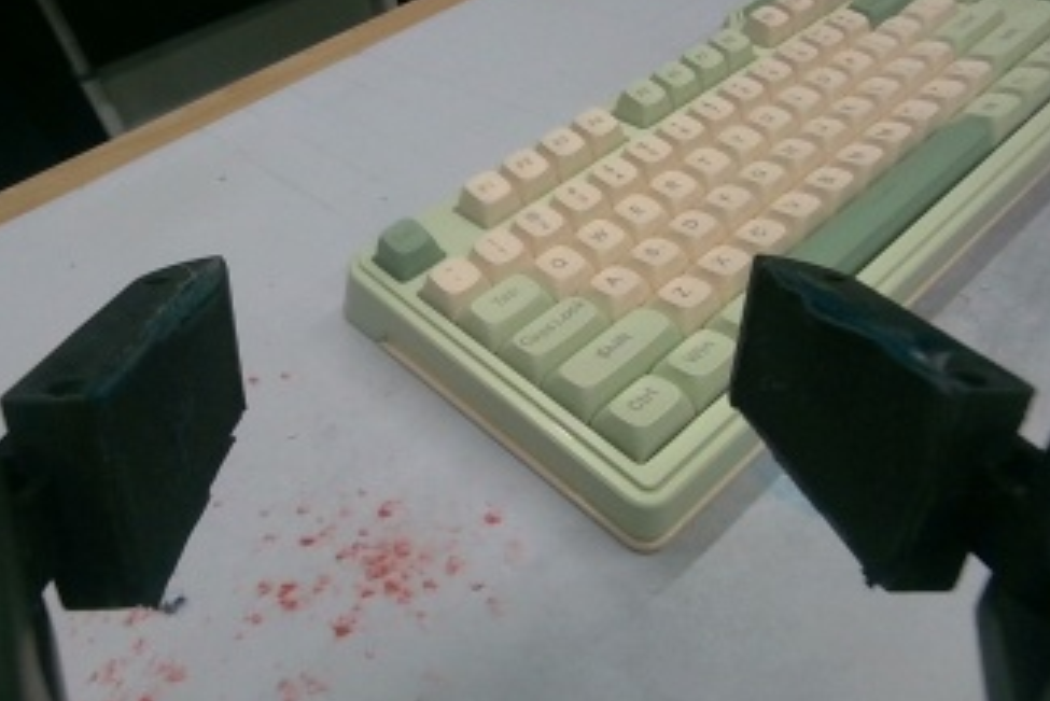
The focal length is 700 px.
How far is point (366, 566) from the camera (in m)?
0.196
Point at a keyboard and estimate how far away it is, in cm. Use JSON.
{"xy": [838, 137], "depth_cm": 25.4}
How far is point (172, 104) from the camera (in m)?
1.611
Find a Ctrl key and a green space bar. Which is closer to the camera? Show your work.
Ctrl key: at (651, 411), depth: about 18.1 cm
Green space bar: at (844, 243), depth: about 21.4 cm
Compare the depths: 18.1 < 21.4
Closer: Ctrl key
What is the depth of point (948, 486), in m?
0.073
